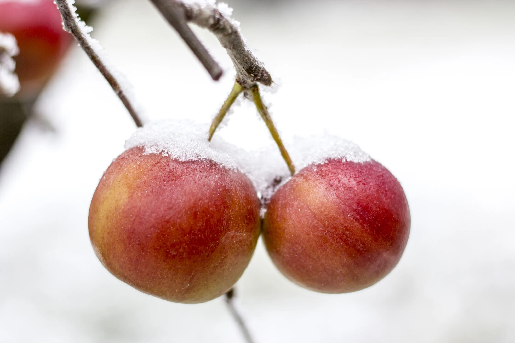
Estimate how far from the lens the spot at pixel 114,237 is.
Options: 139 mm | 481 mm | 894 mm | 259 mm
139 mm
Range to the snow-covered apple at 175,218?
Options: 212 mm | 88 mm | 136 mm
136 mm
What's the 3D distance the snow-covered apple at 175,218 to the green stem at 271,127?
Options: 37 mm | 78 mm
37 mm
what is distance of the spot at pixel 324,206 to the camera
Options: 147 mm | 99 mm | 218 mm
147 mm
